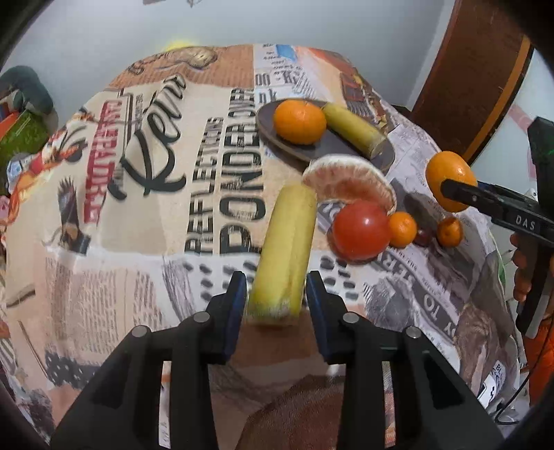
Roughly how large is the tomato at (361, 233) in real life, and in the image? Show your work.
Real span ≈ 4.4 cm
Edges: (353, 202), (368, 259)
Apparent span = √((368 - 353)² + (259 - 202)²) = 59 px
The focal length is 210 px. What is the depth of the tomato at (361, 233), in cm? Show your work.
Distance from the camera = focal length × real span / apparent span = 210 × 4.4 / 59 = 15.7 cm
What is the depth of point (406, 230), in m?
0.172
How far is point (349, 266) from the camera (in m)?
0.165
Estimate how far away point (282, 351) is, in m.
0.117
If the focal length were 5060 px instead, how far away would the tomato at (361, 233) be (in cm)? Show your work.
Distance from the camera = focal length × real span / apparent span = 5060 × 4.4 / 59 = 377.4 cm
